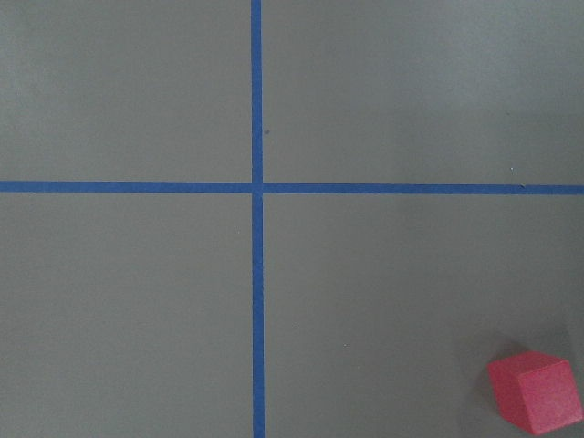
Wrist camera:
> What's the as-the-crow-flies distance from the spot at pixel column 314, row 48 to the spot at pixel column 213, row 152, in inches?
5.7 inches
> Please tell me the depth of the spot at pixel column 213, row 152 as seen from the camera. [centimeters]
39.8 centimeters
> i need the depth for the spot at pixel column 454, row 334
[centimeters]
40.0 centimeters
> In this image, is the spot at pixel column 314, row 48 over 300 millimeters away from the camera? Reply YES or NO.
YES
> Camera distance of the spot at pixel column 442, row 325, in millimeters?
400 millimeters
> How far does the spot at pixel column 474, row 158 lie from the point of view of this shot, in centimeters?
42.4 centimeters
